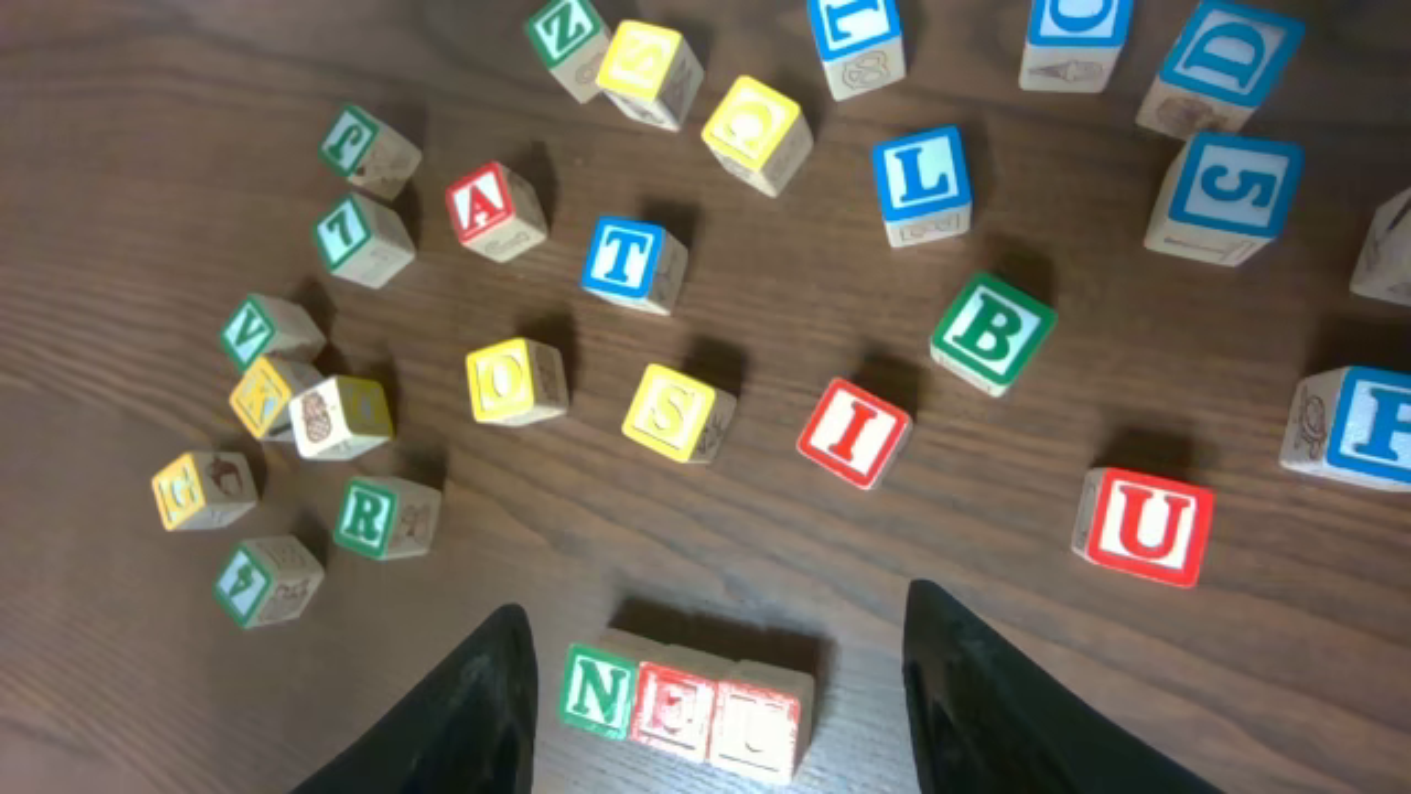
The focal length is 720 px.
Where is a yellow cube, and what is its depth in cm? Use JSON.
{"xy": [684, 409], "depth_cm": 26.9}
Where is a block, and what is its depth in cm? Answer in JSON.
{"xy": [1231, 177], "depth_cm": 21.8}
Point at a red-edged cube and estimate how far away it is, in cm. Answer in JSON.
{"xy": [1143, 514], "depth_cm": 21.6}
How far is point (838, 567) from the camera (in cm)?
27.3
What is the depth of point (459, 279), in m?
0.35
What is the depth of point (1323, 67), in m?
0.24
